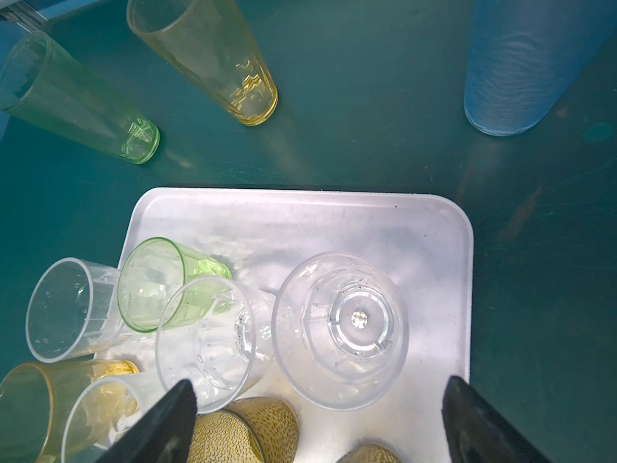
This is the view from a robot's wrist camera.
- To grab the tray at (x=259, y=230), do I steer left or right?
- Left
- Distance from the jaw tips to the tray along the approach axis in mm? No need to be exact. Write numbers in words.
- Two hundred fourteen millimetres
